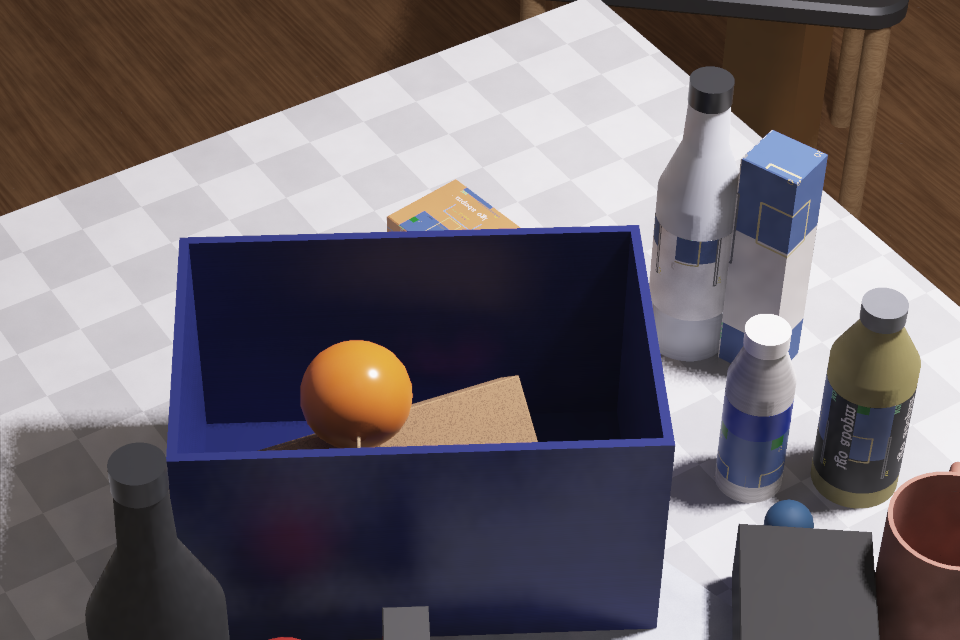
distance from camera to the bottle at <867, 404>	1.48 m
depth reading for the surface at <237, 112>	3.06 m
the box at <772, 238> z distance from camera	1.55 m
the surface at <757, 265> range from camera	1.58 m
